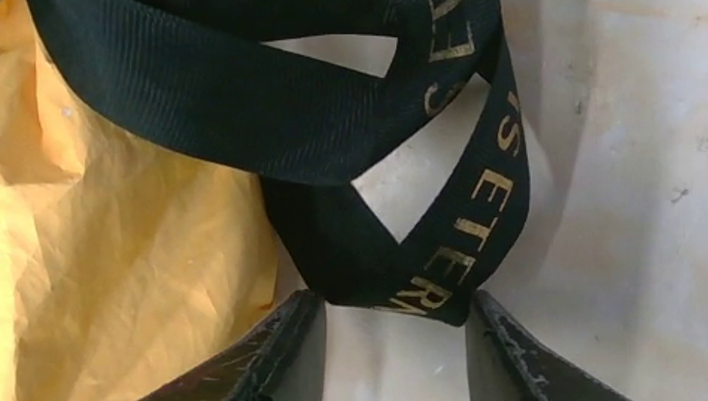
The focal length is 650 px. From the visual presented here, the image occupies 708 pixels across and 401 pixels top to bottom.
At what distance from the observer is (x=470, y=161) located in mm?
122

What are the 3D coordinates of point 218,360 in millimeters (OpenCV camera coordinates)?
(-21, 25, 101)

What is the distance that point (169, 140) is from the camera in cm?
11.8

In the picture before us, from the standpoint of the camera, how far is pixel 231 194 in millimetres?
148

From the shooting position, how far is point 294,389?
102 millimetres

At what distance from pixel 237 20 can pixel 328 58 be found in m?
0.044

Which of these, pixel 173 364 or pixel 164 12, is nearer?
pixel 164 12

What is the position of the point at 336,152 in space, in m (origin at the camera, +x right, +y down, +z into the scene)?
(-0.003, -0.009, 0.119)

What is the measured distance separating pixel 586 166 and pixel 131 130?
0.091 metres

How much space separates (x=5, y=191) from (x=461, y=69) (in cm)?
8.8

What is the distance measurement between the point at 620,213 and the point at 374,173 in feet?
0.190

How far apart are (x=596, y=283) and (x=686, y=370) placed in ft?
0.085

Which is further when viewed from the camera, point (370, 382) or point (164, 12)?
point (370, 382)

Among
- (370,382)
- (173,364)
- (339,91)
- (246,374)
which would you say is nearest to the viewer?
(246,374)

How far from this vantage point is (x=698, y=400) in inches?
5.12

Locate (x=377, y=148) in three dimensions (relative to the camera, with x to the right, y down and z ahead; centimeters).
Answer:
(0.5, -1.0, 11.9)

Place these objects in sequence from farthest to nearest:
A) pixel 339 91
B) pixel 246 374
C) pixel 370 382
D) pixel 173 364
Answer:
pixel 370 382 → pixel 173 364 → pixel 339 91 → pixel 246 374

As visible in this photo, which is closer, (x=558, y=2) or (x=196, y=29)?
(x=196, y=29)

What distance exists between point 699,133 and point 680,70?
0.043 ft

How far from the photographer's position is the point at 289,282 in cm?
17.1

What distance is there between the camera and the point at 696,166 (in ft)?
0.406

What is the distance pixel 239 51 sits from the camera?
0.371ft

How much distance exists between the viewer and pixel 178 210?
14.4cm
